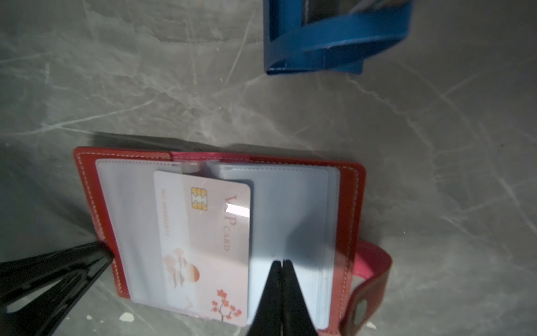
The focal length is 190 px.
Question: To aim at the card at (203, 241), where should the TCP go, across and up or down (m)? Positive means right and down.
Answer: (-0.041, -0.002)

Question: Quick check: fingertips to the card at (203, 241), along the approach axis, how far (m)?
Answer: 0.016

